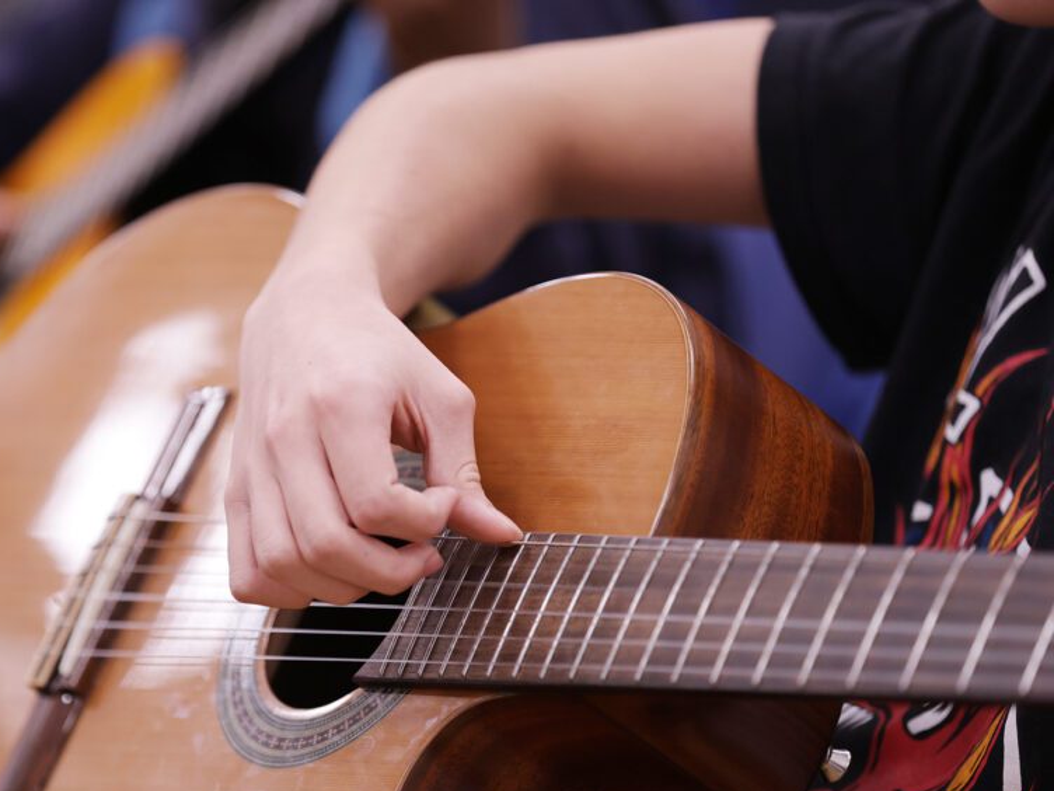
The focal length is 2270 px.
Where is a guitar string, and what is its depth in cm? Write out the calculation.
Position in the image: (628, 540)
Edge pixels: (118, 519), (1037, 554)
Apparent size = √((1037 − 118)² + (554 − 519)²) = 920 px
Physical size ≈ 31.8 cm
Depth = focal length × physical size / apparent size = 2270 × 31.8 / 920 = 78.5 cm
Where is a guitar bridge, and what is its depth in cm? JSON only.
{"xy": [100, 607], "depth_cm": 97.3}
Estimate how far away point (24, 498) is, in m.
1.06
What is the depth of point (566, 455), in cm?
84.7
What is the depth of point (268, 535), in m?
0.85
